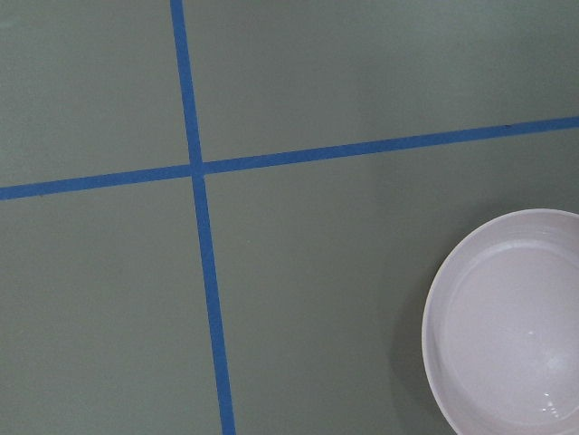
Find the depth of the surface at <363, 171>. The surface at <363, 171> sits about 0.347 m away.
please estimate depth for the surface at <188, 364> About 0.322 m.
How far into the scene is the surface at <434, 281>, counting from the camera? Maybe 0.314 m.
